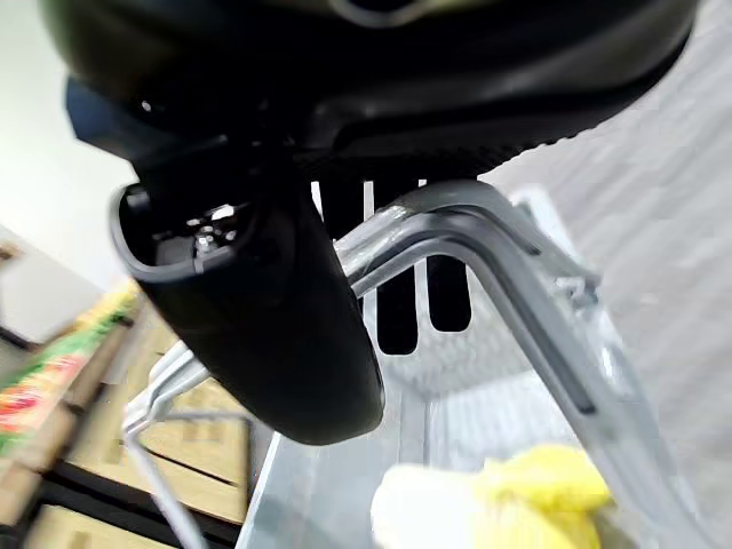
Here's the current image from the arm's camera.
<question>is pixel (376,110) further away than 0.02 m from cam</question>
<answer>Yes</answer>
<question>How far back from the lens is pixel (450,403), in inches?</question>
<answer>17.0 in</answer>
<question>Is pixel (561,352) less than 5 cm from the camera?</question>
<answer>No</answer>
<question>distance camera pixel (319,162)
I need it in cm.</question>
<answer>6.4 cm</answer>
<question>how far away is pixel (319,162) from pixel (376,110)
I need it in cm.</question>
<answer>1.6 cm</answer>
